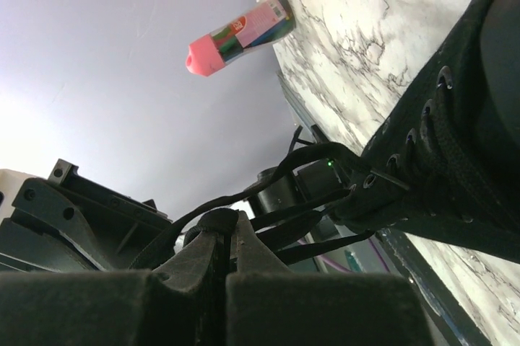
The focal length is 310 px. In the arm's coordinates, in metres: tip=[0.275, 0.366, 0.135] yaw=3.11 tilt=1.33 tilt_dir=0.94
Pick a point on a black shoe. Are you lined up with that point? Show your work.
Black shoe: pixel (473, 205)
Spot straight below the gripper: (379, 151)
Gap right in the picture ≈ 0.007 m
Gap up in the picture ≈ 0.057 m, ignoring height (the point only appears below the landing spot because of the viewpoint)
Picture right, in the arm's axes = (cos(yaw), sin(yaw)) = (cos(3.11), sin(3.11)) = (-1.000, 0.032)
Picture up, in the arm's axes = (-sin(yaw), cos(yaw)) = (-0.032, -1.000)
Move = gap right × picture right + gap up × picture up = 0.007 × (-1.000, 0.032) + 0.057 × (-0.032, -1.000) = (-0.009, -0.057) m
New position = tip + move = (0.275, 0.366) + (-0.009, -0.057) = (0.266, 0.309) m
Distance to move = √((-0.009)² + (-0.057)²) = 0.058 m
Lined up (within 0.02 m)? 0.058 ≥ 0.02, so no
